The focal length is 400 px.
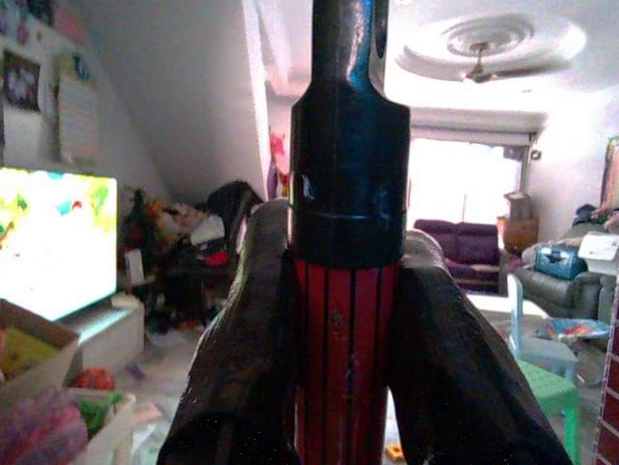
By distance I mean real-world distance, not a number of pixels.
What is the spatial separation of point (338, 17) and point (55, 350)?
1245 millimetres

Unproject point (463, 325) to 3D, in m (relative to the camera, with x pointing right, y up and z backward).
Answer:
(0.025, -0.016, -0.065)

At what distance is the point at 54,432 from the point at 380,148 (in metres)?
1.006

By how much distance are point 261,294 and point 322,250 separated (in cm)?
1.3

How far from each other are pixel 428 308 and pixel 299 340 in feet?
0.084

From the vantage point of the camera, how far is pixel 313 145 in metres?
0.066

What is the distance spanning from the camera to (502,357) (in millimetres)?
61

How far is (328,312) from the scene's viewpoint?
7.2cm

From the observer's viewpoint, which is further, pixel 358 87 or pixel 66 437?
pixel 66 437

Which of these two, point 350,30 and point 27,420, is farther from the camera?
point 27,420

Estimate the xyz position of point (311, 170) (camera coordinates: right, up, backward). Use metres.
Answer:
(0.000, 0.010, -0.067)

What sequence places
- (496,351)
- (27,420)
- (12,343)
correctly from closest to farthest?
(496,351) < (27,420) < (12,343)

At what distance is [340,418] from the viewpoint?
79mm

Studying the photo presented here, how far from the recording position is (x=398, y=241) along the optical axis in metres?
0.072

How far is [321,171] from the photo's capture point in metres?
0.066

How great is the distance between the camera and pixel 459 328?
0.211ft

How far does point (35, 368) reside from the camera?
919 mm

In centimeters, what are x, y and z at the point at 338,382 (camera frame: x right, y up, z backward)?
(0.5, -2.9, -7.7)

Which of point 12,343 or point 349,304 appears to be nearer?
point 349,304

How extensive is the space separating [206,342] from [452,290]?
0.044 meters

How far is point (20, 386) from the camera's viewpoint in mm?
880

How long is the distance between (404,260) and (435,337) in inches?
0.73

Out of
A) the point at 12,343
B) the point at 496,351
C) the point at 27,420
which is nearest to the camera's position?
the point at 496,351
